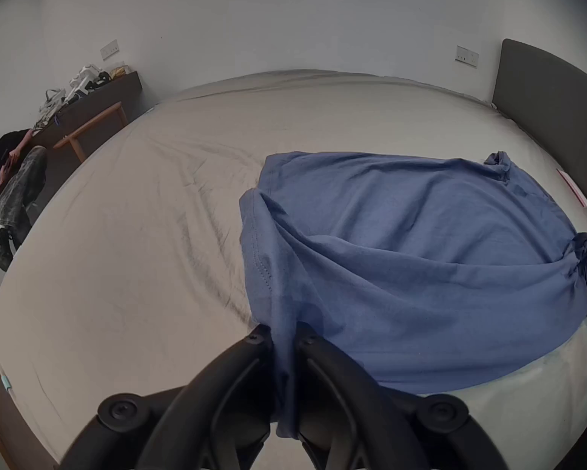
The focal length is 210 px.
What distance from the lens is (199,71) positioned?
914 mm

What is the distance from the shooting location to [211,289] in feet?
0.671

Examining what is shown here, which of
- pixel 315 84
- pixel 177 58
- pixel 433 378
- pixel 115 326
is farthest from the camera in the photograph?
pixel 177 58

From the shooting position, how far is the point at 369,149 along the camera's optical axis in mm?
362

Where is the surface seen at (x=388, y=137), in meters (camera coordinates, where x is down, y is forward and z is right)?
(-0.204, 0.396, 0.202)

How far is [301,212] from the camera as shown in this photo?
251 mm

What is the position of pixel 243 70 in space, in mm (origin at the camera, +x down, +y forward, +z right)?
(-900, 923, -261)

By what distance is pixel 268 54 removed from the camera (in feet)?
2.801

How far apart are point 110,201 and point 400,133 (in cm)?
63.1

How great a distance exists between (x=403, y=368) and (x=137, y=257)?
1.052ft

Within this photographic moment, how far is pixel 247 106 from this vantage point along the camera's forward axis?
0.570 metres

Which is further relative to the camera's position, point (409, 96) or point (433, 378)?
point (409, 96)

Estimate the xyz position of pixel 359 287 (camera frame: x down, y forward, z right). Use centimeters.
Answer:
(4.5, 17.7, 5.8)

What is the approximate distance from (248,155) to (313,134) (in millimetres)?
143

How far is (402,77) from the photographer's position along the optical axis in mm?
875

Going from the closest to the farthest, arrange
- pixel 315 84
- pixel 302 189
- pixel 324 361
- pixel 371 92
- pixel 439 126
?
pixel 324 361
pixel 302 189
pixel 439 126
pixel 371 92
pixel 315 84

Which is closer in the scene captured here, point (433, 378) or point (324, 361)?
point (324, 361)

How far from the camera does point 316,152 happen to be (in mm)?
358

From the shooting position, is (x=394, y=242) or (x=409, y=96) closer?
(x=394, y=242)

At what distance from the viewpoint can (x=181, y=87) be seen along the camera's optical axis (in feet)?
3.212

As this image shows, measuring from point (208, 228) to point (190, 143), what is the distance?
301 mm

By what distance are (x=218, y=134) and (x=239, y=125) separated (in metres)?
0.062

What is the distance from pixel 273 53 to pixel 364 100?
0.677 m
